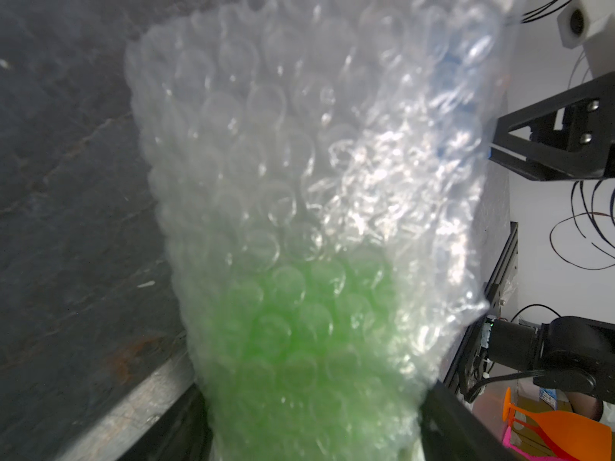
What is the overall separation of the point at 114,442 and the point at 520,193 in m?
0.693

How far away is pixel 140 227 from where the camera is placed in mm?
95

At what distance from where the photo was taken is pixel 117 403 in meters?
0.094

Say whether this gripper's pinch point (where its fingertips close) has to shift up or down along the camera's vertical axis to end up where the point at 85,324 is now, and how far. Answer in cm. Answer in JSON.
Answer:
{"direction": "up", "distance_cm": 2.2}

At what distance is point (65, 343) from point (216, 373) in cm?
5.1

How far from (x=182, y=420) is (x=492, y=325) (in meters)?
0.475

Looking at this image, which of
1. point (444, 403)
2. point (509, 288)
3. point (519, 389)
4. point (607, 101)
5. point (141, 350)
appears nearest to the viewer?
point (444, 403)

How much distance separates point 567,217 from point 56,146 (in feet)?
2.419

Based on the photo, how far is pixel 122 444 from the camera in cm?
9.5

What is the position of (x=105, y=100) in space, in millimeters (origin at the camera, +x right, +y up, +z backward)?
(-66, 40, -87)

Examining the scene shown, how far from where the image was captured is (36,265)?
0.258ft

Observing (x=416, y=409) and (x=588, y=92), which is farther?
(x=588, y=92)

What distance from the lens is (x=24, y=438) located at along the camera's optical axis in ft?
0.258

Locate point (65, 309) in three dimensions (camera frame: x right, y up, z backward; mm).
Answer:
(-76, -23, -83)

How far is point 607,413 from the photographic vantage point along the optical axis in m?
0.307

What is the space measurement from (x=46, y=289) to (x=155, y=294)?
1.16 inches

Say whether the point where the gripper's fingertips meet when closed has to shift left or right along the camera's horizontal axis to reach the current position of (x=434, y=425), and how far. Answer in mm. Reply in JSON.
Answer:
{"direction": "right", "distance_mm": 35}

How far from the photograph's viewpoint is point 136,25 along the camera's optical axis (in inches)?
3.57

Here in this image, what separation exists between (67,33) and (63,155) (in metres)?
0.034

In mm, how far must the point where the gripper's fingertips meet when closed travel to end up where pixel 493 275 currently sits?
506

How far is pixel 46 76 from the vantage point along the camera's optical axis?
0.255 ft

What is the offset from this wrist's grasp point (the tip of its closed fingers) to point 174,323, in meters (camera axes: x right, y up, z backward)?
(-0.056, 0.016, -0.010)

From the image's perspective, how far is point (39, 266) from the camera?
0.079m

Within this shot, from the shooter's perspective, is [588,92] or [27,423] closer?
[27,423]

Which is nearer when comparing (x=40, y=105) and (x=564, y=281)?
(x=40, y=105)

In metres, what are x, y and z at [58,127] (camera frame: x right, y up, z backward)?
(-0.075, 0.029, -0.080)

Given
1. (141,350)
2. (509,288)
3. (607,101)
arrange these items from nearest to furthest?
(141,350) → (607,101) → (509,288)
